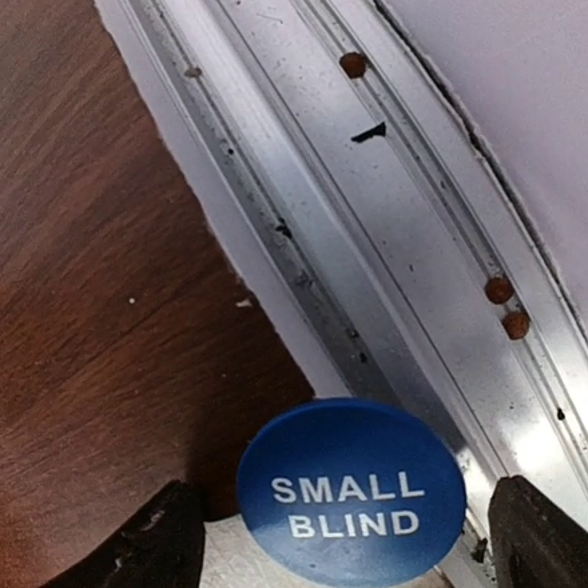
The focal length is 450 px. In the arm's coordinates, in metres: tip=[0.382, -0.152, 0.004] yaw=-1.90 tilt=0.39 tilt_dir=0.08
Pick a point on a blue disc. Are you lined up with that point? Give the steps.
Blue disc: at (353, 491)
Where the gripper would land: (347, 507)
Offset right in the picture ≈ 0.003 m
Offset up in the picture ≈ 0.010 m
Picture right, in the arm's axes = (cos(yaw), sin(yaw)) = (cos(-1.90), sin(-1.90)) = (-0.323, -0.946)
Picture up, in the arm's axes = (-sin(yaw), cos(yaw)) = (0.946, -0.323)
Move = offset right * picture right + offset up * picture up = 0.003 * (-0.323, -0.946) + 0.010 * (0.946, -0.323) = (0.008, -0.006) m
New position = tip + move = (0.382, -0.152) + (0.008, -0.006) = (0.390, -0.158) m
Distance to move = sqrt(0.008^2 + (-0.006)^2) = 0.010 m
Lined up (within 0.02 m)? 0.010 < 0.02, so yes
